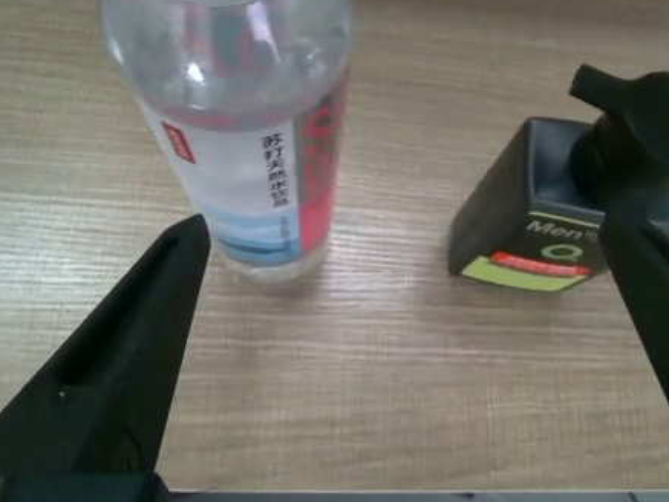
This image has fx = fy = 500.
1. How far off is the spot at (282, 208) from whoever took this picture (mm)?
161mm
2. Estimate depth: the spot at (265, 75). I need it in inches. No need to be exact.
4in
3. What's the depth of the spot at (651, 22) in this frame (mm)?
322mm
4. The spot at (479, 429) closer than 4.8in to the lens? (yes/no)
no
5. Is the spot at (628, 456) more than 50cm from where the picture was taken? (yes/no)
no
